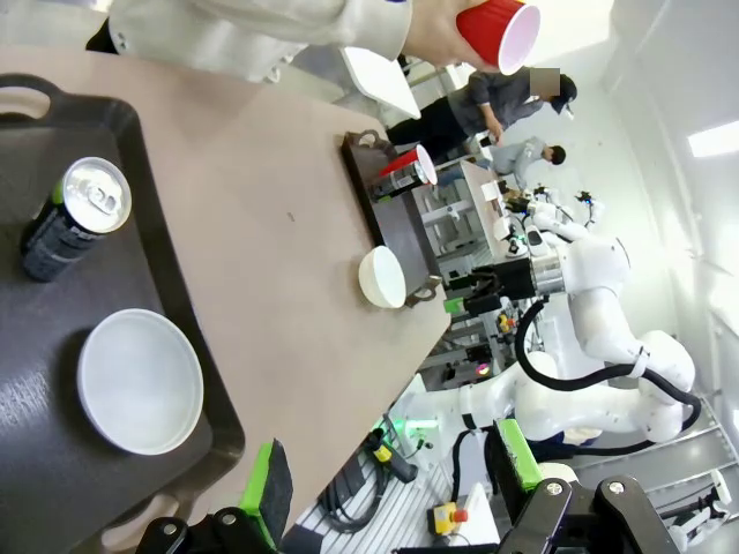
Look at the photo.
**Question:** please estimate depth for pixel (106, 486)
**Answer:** It's about 283 mm away.

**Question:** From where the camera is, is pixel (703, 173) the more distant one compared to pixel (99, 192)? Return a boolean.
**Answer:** true

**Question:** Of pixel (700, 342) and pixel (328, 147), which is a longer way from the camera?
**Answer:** Probably pixel (700, 342).

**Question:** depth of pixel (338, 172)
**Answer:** Somewhere near 804 mm.

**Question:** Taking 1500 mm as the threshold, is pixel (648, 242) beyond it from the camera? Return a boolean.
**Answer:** true

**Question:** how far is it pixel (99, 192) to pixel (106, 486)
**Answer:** ~245 mm

